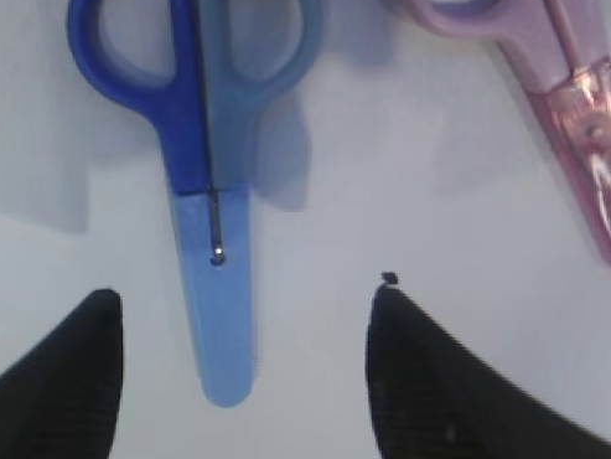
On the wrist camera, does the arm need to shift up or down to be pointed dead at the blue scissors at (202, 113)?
Up.
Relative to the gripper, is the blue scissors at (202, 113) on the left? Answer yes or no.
Yes.
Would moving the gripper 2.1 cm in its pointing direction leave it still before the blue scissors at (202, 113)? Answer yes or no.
Yes.
